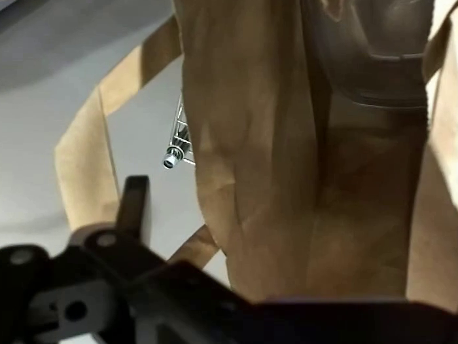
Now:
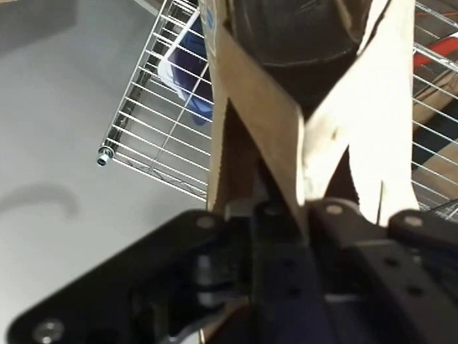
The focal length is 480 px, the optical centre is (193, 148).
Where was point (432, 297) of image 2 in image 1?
on the gripper
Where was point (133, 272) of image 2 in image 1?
on the gripper
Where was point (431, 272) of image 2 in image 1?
on the gripper
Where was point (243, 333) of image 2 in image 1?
on the gripper
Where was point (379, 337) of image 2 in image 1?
on the gripper
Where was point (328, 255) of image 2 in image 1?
on the gripper
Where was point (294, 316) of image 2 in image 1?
on the gripper
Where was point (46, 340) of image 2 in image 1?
on the gripper
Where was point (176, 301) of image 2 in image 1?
on the gripper
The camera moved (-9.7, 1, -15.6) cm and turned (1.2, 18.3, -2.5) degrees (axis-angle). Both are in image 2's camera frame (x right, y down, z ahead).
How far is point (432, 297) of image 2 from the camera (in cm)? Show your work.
Same point in image 1: it moves with the camera, so can't triangulate
Depth by eye ~ 8.8 cm
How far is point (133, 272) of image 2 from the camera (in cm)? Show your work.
Same point in image 1: it moves with the camera, so can't triangulate
Depth by eye ~ 10.2 cm
